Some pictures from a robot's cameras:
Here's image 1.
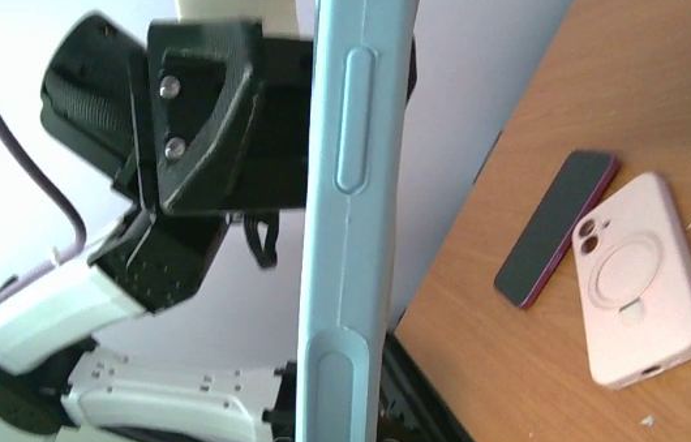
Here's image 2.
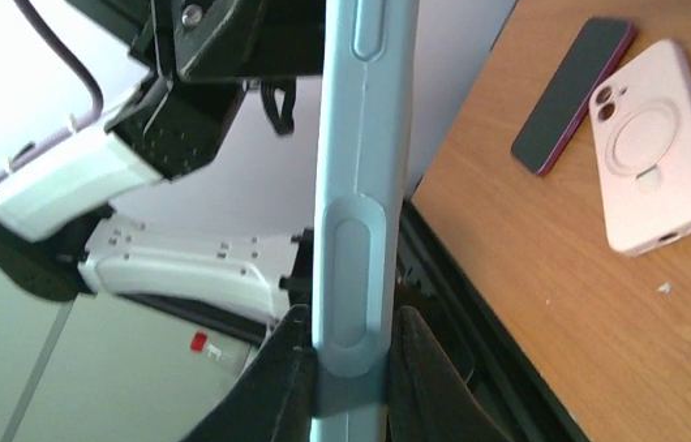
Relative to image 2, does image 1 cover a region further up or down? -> up
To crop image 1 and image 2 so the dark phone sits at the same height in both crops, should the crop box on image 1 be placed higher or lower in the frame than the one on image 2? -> lower
